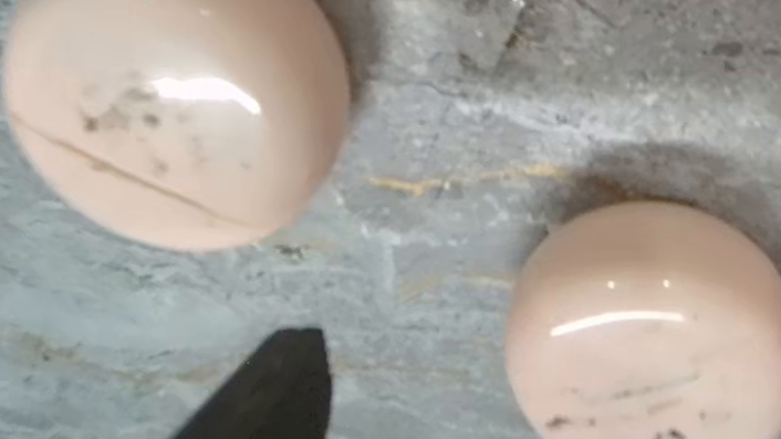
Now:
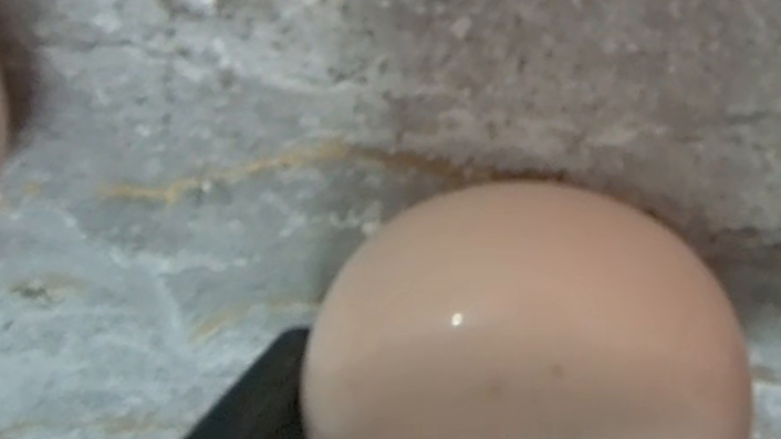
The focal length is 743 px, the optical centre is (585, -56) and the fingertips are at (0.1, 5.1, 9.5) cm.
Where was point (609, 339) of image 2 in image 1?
[722, 310]
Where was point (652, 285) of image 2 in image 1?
[748, 281]
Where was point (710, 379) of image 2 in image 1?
out of view
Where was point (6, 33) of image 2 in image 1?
[353, 69]
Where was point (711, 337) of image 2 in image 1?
out of view
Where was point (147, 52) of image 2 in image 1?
[439, 91]
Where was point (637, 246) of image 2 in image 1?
[740, 254]
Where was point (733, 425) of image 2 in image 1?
out of view
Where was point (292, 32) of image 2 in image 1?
[540, 90]
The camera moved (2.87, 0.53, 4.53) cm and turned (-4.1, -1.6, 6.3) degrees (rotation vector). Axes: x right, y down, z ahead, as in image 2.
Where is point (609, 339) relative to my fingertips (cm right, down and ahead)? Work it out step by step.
Match in image 1: (722, 310)
Lens distortion: small
With the camera's turn undone = (722, 310) rotated by (4.1, 1.6, -6.3) degrees = (775, 230)
Shift in x = 775 - 609 = 166 px
Pixels from centre = 775 - 585 = 190 px
Depth = (focal length × move right - pixels from centre × move ahead) / shift = (743 × 2.87 - 190 × 4.53) / 166 = (2132.41 - 860.7) / 166 = 1271.71 / 166 = 7.7 cm
Right of the camera ≈ 0.2 cm
Down from the camera ≈ 3.8 cm
Offset = (right, down, depth) - fingertips = (0.2, 3.8, 7.7) - (0.1, 5.1, 9.5) = (0.1, -1.3, -1.8) cm
Is that point where the fingertips would close? no
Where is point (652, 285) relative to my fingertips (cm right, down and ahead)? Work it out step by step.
Match in image 1: (748, 281)
Lens distortion: small
With the camera's turn undone = (748, 281) rotated by (4.1, 1.6, -6.3) degrees = (797, 201)
Shift in x = 797 - 652 = 145 px
Pixels from centre = 797 - 585 = 212 px
Depth = (focal length × move right - pixels from centre × move ahead) / shift = (743 × 2.87 - 212 × 4.53) / 145 = (2132.41 - 960.36) / 145 = 1172.05 / 145 = 8.1 cm
Right of the camera ≈ 0.7 cm
Down from the camera ≈ 3.5 cm
Offset = (right, down, depth) - fingertips = (0.7, 3.5, 8.1) - (0.1, 5.1, 9.5) = (0.6, -1.6, -1.4) cm
Is that point where the fingertips would close? no
